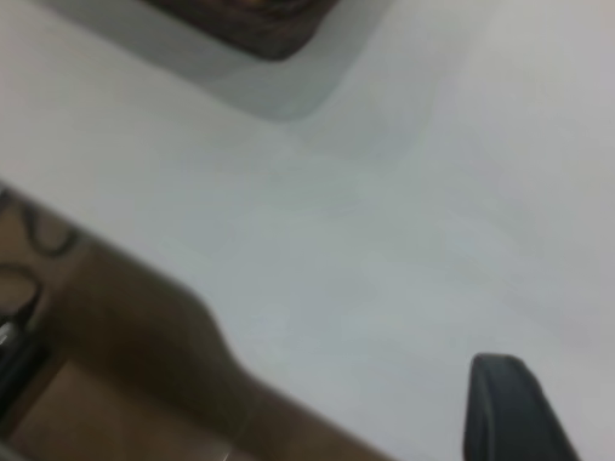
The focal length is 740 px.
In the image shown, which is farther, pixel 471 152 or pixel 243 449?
pixel 243 449

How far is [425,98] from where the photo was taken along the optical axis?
1.569 feet

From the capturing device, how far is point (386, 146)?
466mm

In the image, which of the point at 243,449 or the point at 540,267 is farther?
the point at 243,449

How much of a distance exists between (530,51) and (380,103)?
107 millimetres

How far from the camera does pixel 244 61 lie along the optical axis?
48.5cm

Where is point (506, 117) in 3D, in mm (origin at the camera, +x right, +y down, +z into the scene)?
(126, -72, 474)

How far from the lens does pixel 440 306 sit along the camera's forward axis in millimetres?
431

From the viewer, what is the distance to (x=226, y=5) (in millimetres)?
388

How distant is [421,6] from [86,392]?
3.384 ft

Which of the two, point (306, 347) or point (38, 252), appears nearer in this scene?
point (306, 347)

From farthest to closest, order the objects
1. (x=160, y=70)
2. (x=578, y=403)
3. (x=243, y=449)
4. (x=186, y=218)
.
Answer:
(x=243, y=449) > (x=160, y=70) > (x=186, y=218) > (x=578, y=403)

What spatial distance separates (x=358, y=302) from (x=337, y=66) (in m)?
0.160

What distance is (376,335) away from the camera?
42.4cm

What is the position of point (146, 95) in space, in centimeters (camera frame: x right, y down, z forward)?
(-10.5, -8.8, 47.5)

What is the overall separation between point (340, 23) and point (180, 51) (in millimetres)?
109

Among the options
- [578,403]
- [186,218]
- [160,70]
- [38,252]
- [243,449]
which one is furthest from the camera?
[38,252]

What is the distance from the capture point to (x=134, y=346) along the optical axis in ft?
4.388

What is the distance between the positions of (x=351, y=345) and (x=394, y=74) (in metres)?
0.181

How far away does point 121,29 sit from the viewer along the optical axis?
49.2 centimetres

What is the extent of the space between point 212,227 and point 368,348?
4.61 inches

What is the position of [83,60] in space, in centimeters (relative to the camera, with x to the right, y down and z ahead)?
(-14.8, -11.3, 48.4)

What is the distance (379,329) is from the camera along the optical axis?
1.394ft
